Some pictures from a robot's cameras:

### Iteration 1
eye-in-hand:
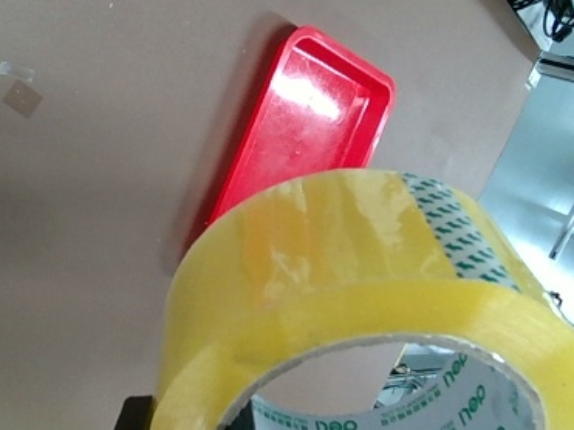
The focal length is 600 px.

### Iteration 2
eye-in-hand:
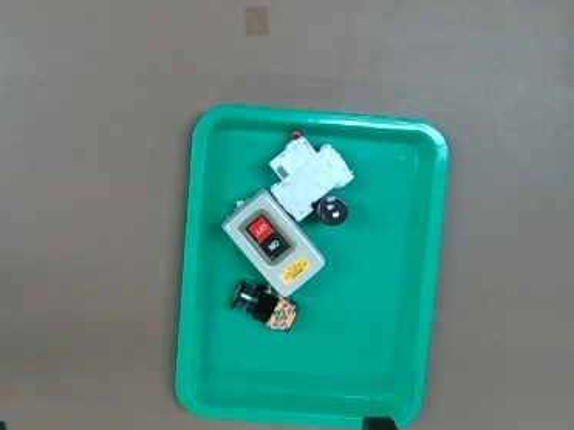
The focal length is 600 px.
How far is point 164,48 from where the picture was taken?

61.4 cm

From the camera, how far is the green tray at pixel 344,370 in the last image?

66.8 cm

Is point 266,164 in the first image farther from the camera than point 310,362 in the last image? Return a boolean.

true

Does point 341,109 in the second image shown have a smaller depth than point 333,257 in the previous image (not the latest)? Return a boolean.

false

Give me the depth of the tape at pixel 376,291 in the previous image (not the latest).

12.0 cm

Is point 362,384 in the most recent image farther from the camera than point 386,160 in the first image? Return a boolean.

false

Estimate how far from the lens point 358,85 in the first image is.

85.2 cm

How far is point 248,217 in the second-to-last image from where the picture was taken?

15.2 cm

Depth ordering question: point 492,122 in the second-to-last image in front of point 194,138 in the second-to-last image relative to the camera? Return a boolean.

false

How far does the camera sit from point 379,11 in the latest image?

63.3 cm

